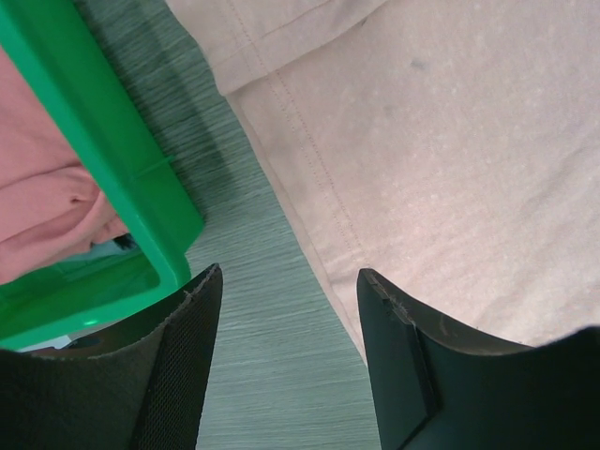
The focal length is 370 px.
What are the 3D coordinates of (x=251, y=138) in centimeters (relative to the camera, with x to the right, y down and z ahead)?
(-2.7, -4.9, 20.3)

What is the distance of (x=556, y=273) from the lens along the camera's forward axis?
7.77 inches

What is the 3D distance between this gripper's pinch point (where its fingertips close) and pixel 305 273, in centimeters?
8.6

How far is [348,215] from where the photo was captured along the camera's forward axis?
21.0 cm

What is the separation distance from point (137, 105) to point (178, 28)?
0.050 metres

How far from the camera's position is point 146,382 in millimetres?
72

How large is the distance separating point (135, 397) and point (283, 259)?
0.551ft

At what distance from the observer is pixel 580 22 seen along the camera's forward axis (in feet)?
0.490

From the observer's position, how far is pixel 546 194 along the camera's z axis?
0.181 metres

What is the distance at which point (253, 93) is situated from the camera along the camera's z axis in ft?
0.631

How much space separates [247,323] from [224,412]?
107 mm

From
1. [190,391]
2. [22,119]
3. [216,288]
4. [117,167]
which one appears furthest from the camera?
[22,119]

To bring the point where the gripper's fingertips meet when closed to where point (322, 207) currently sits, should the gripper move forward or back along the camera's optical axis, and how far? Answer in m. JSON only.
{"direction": "forward", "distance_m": 0.062}

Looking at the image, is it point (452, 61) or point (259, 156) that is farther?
point (259, 156)

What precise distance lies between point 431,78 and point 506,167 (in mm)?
57

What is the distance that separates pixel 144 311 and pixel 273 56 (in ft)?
0.458

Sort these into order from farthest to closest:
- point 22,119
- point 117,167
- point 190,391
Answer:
point 22,119
point 117,167
point 190,391

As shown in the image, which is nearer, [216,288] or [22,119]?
[216,288]

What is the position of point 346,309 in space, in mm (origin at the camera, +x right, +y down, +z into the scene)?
(29, 54, 239)

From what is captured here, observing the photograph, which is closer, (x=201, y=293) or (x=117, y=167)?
(x=201, y=293)

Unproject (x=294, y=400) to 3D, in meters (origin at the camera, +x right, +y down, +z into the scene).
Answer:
(-0.005, 0.137, 0.289)

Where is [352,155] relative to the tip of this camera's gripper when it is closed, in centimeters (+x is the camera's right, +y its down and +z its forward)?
(3.0, -5.6, 4.6)

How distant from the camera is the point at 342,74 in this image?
0.179 meters

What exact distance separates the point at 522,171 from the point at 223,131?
0.512 feet

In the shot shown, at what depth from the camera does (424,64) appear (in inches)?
6.64

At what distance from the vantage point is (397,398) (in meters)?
0.094

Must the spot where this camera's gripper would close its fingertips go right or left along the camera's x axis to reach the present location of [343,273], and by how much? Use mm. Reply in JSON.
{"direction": "right", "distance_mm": 30}
